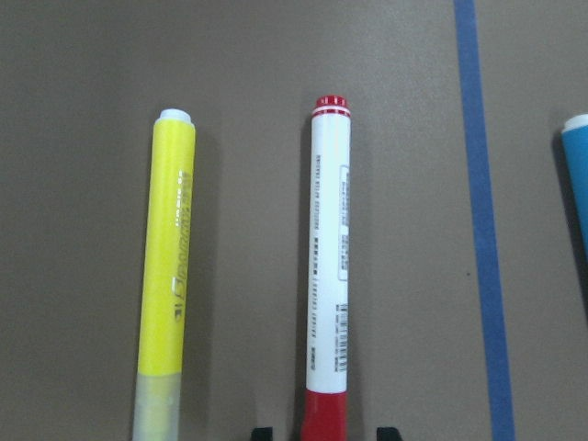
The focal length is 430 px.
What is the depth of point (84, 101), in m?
0.174
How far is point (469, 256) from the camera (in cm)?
18.2
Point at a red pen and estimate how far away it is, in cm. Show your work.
Pixel: (325, 406)
Endpoints: (309, 268), (347, 268)
Size in pixels = 347 − 309 = 38 px
Real size ≈ 1.4 cm
Distance = focal length × real size ÷ size in pixels = 430 × 1.4 ÷ 38 = 15.8 cm
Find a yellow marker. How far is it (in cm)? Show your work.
Pixel: (175, 133)
Endpoints: (144, 274), (186, 277)
Size in pixels = √((186 − 144)² + (277 − 274)²) = 42 px
Real size ≈ 1.5 cm
Distance = focal length × real size ÷ size in pixels = 430 × 1.5 ÷ 42 = 15.4 cm
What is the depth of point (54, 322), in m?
0.161
